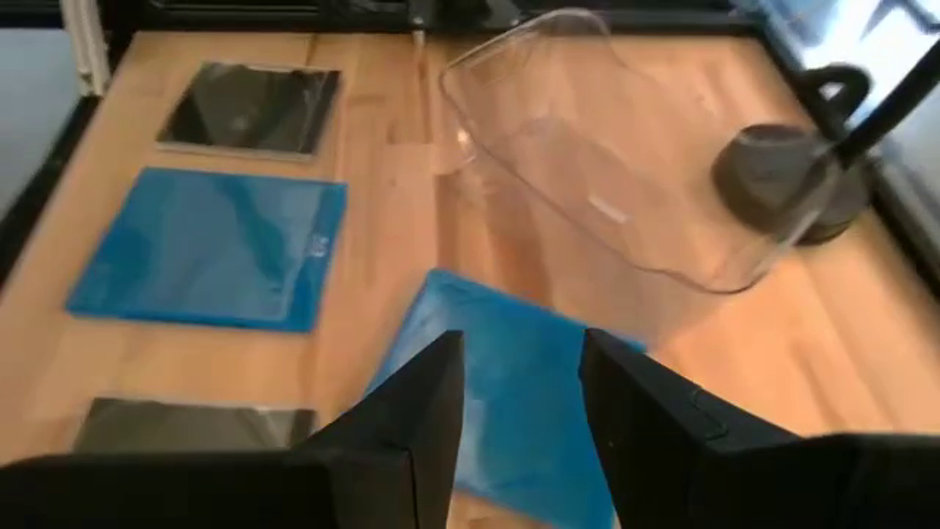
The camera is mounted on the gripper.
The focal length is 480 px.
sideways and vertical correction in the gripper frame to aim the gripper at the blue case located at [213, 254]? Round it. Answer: It's 22 centimetres left and 7 centimetres down.
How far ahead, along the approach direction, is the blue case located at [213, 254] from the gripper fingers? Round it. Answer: 26 centimetres more.
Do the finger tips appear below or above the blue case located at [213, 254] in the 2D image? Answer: The finger tips appear below the blue case located at [213, 254] in the 2D image.
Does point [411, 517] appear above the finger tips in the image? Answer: No.
